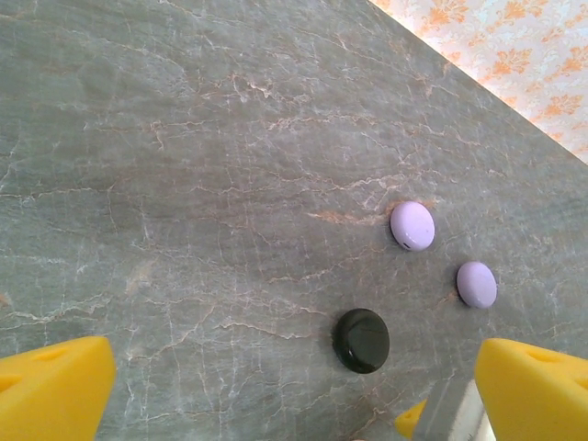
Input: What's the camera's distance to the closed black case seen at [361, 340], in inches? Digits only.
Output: 10.9
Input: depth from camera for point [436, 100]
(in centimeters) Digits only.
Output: 46.5
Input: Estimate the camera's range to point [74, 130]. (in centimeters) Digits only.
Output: 23.2
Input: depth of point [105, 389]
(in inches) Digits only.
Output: 3.5
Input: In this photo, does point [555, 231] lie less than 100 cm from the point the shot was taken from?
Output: yep
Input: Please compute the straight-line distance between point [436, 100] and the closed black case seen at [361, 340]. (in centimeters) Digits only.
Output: 33.9
